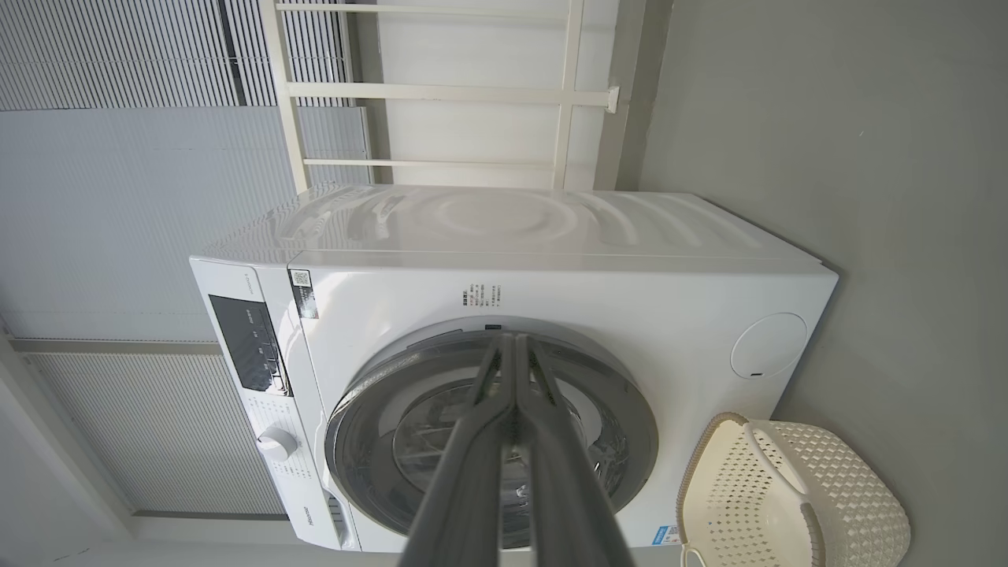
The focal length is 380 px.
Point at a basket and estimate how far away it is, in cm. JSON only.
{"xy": [809, 493], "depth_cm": 36.3}
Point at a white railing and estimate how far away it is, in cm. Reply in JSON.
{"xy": [565, 97], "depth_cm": 101.2}
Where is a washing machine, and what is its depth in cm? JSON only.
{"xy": [365, 288], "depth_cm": 43.2}
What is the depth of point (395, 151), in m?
1.123
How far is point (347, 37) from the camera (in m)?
1.015
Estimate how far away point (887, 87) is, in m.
0.401
